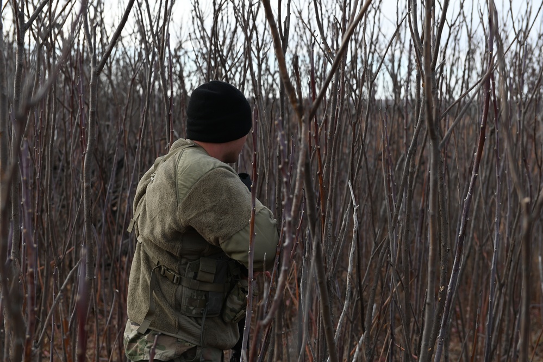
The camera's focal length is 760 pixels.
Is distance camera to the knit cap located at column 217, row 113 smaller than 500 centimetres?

Yep

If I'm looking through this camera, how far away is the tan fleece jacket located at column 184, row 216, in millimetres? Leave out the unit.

2394

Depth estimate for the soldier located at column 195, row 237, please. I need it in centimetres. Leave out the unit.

250.1

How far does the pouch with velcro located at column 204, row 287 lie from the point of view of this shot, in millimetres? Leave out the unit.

2518

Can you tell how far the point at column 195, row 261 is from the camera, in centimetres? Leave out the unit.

251.8

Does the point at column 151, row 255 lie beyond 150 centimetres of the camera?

Yep

